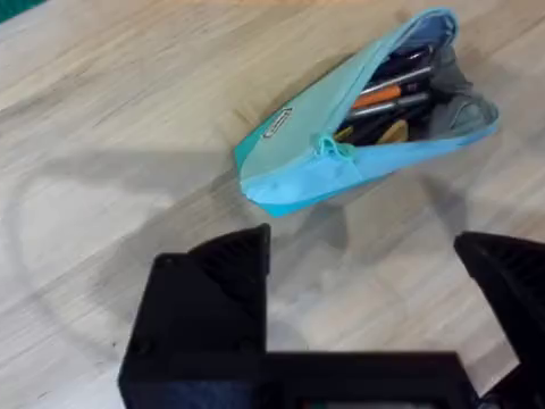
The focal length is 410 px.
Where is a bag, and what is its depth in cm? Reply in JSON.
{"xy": [300, 168], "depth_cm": 31.3}
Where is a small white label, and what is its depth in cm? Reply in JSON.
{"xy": [279, 120], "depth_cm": 35.2}
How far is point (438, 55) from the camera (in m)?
0.382
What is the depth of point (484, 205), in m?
0.456
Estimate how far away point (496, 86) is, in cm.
45.5
